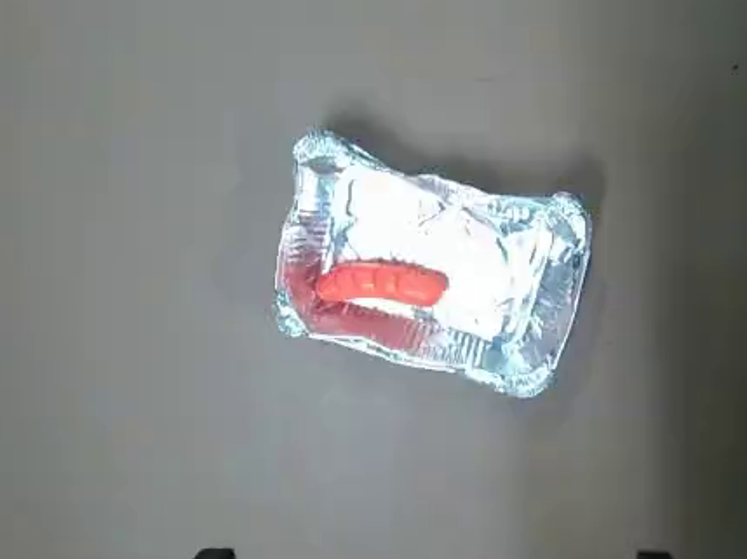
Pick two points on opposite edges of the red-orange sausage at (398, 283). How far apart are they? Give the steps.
True size: about 10.1 cm
Opposite edges: (320, 279), (446, 287)
Apparent size = sqrt((446 - 320)^2 + (287 - 279)^2) = 126 px
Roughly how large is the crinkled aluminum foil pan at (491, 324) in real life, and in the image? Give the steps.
True size: about 22.7 cm
Opposite edges: (283, 228), (576, 305)
Apparent size = sqrt((576 - 283)^2 + (305 - 228)^2) = 303 px
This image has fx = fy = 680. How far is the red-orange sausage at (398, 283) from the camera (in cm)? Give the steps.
Distance from the camera = focal length * true size / apparent size = 680 * 10.1 / 126 = 54.5 cm
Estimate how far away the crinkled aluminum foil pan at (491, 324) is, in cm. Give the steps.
Distance from the camera = focal length * true size / apparent size = 680 * 22.7 / 303 = 50.9 cm
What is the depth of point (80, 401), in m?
0.585
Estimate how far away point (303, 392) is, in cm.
57.7
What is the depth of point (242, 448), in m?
0.591
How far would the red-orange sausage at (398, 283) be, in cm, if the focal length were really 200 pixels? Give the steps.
Distance from the camera = focal length * true size / apparent size = 200 * 10.1 / 126 = 16.0 cm
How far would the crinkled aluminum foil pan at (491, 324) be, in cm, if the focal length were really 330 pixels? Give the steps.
Distance from the camera = focal length * true size / apparent size = 330 * 22.7 / 303 = 24.7 cm
